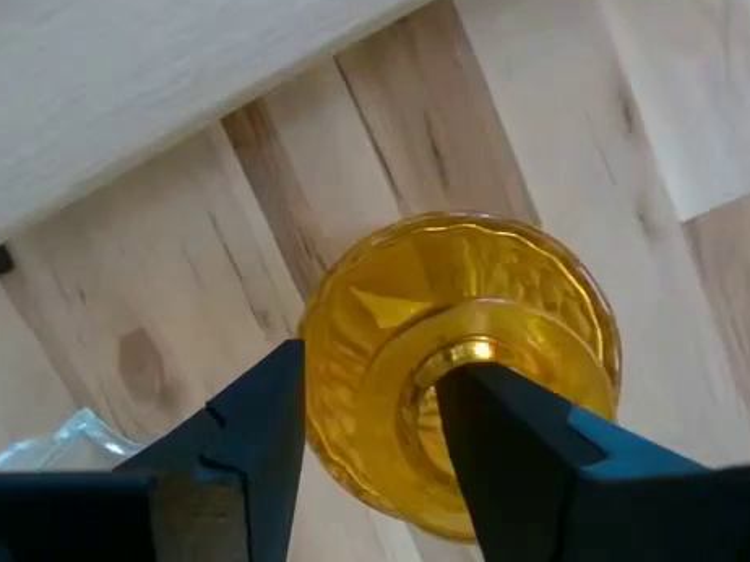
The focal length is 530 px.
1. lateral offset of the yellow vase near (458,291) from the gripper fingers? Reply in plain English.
The left/right gap between the gripper fingers and the yellow vase near (458,291) measures 0.5 inches to the right.
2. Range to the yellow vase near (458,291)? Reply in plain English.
The z-distance from the camera to the yellow vase near (458,291) is 3.9 inches.
